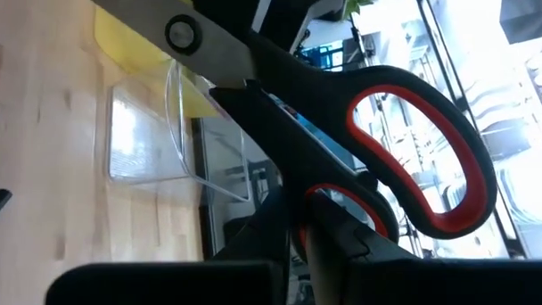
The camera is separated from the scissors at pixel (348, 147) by 9 centimetres.
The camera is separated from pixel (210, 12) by 9 centimetres.
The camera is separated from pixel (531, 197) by 248 centimetres.
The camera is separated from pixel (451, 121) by 9 centimetres.
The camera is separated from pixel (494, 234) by 273 centimetres.
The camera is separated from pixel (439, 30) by 285 centimetres.
